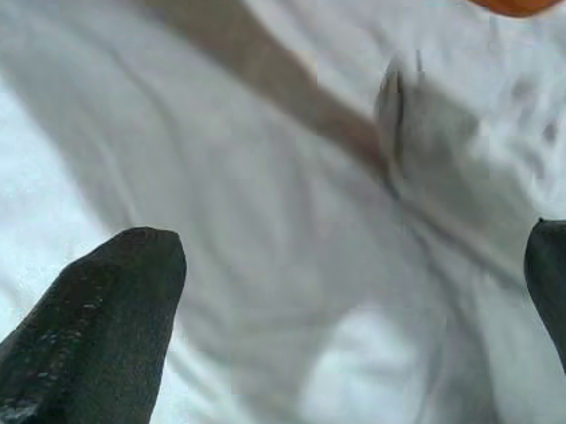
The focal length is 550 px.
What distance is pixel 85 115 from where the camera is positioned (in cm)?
29.8

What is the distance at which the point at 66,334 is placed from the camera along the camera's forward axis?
0.218ft

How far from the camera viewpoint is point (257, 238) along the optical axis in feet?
0.91

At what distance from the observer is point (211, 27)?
341 mm

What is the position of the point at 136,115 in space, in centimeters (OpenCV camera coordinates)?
(-8.0, -5.3, 30.3)

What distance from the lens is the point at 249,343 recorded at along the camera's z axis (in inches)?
10.02

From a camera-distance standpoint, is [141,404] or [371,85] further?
[371,85]

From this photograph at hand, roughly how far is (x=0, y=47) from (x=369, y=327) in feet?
0.83

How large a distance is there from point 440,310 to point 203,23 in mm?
223

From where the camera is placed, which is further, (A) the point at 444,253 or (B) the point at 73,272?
(A) the point at 444,253

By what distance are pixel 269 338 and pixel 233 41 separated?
0.609ft

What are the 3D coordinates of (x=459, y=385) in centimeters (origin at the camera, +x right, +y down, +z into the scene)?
(8.7, 8.6, 26.4)

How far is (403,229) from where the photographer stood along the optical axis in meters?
0.29

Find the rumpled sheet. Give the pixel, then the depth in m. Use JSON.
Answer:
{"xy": [331, 283], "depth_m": 0.273}

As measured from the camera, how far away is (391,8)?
0.37 meters

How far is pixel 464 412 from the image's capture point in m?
0.26

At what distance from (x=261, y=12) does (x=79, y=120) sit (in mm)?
137

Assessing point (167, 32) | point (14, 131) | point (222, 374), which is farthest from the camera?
point (167, 32)
